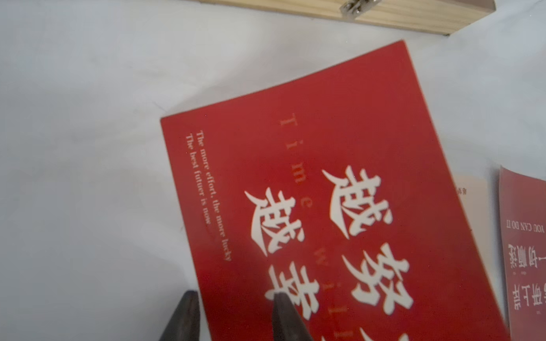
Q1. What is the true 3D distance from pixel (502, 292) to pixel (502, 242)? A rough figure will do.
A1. 3 cm

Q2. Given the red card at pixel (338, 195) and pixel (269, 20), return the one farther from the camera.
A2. pixel (269, 20)

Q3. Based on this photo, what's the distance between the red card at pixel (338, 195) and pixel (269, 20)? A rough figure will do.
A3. 9 cm

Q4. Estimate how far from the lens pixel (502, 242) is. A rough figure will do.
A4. 22 cm

